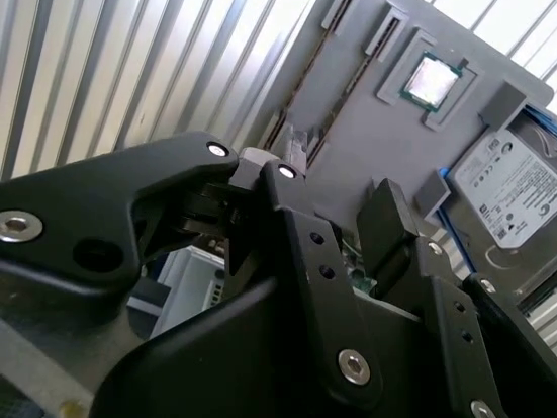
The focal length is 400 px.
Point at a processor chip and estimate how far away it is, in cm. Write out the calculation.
Position in the image: (432, 80)
Edges: (418, 104), (443, 63)
Apparent span = sqrt((443 - 418)^2 + (104 - 63)^2) = 48 px
Real span: about 3.6 cm
Distance = focal length * real span / apparent span = 400 * 3.6 / 48 = 30.0 cm
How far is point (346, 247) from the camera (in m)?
0.351
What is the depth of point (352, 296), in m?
0.077
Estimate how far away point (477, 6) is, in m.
0.297
